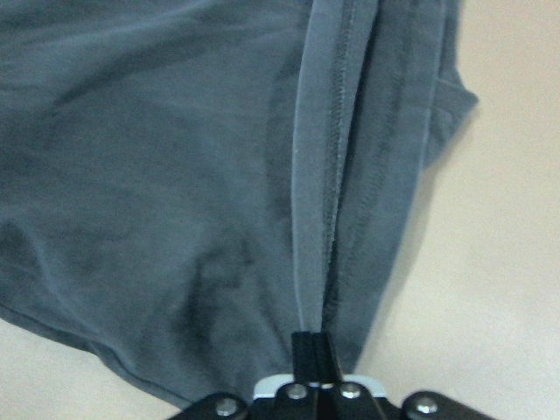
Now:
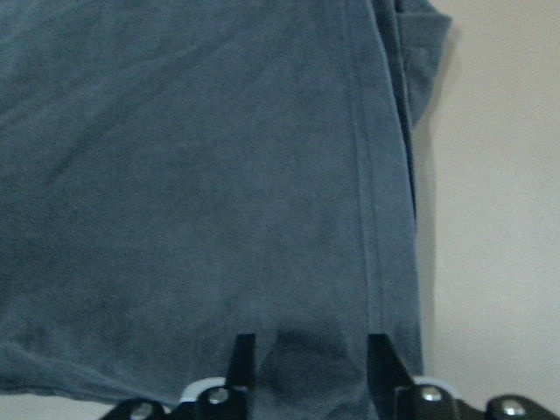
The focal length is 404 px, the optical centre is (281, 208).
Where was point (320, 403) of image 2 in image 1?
out of view
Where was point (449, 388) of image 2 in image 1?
on the gripper
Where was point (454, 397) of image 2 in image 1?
on the gripper
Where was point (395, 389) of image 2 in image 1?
on the gripper
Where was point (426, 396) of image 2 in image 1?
on the gripper
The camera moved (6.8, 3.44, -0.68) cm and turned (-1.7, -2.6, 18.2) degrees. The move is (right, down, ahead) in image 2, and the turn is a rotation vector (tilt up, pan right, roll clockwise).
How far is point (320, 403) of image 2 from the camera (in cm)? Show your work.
Same point in image 1: out of view, so can't triangulate
Depth ≈ 17.2 cm
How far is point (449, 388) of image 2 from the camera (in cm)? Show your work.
Same point in image 1: it moves with the camera, so can't triangulate
Depth ≈ 11.5 cm
